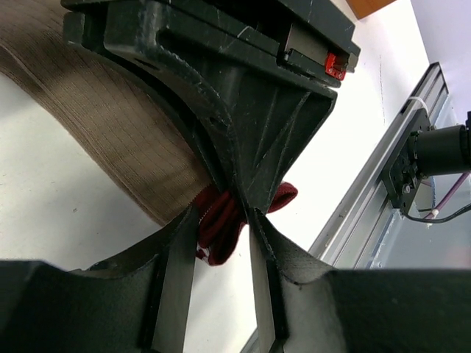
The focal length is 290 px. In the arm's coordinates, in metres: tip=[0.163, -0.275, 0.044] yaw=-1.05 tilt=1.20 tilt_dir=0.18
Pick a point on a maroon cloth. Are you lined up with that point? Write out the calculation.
Maroon cloth: at (223, 220)
Where the gripper would land if lowered vertically: (223, 212)
Error right in the picture ≈ -0.002 m
Error up in the picture ≈ -0.005 m
Picture right, in the arm's axes = (cos(yaw), sin(yaw)) = (cos(-1.05), sin(-1.05)) = (0.498, -0.867)
Picture up, in the arm's axes = (-sin(yaw), cos(yaw)) = (0.867, 0.498)
Move = error right · picture right + error up · picture up = -0.002 · (0.498, -0.867) + (-0.005) · (0.867, 0.498) = (-0.005, -0.001) m
Goal = tip + move = (0.163, -0.275) + (-0.005, -0.001) = (0.158, -0.276) m
Distance to move = √((-0.005)² + (-0.001)²) = 0.005 m
Lined up (within 0.02 m)? 0.005 < 0.02, so yes
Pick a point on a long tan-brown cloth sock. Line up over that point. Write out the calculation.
Long tan-brown cloth sock: at (116, 123)
Where the gripper would land if lowered vertically: (223, 212)
Error right in the picture ≈ -0.047 m
Error up in the picture ≈ 0.047 m
Picture right, in the arm's axes = (cos(yaw), sin(yaw)) = (cos(-1.05), sin(-1.05)) = (0.498, -0.867)
Picture up, in the arm's axes = (-sin(yaw), cos(yaw)) = (0.867, 0.498)
Move = error right · picture right + error up · picture up = -0.047 · (0.498, -0.867) + 0.047 · (0.867, 0.498) = (0.017, 0.064) m
Goal = tip + move = (0.163, -0.275) + (0.017, 0.064) = (0.180, -0.211) m
Distance to move = √(0.017² + 0.064²) = 0.066 m
Lined up before the move (within 0.02 m)? 0.066 ≥ 0.02, so no
